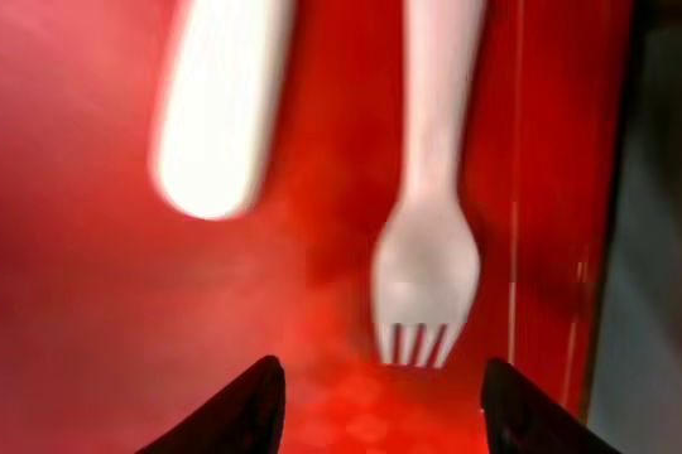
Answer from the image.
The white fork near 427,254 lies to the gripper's right.
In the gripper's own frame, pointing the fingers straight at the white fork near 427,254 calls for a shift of 0.011 m to the right and 0.022 m up.
